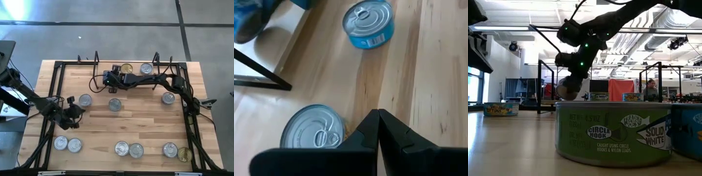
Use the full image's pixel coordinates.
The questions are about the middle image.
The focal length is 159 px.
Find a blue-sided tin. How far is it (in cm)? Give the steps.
Position in the image: (369, 24)
Endpoints: (343, 27), (393, 21)
Apparent size = √((393 − 343)² + (27 − 21)²) = 50 px
Actual size ≈ 8.2 cm
Distance from the camera = focal length × actual size ÷ apparent size = 159 × 8.2 ÷ 50 = 26.1 cm
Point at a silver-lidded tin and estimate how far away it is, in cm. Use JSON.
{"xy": [313, 133], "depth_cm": 19.3}
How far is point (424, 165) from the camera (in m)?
0.042
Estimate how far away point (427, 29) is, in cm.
25.0
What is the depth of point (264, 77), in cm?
23.9
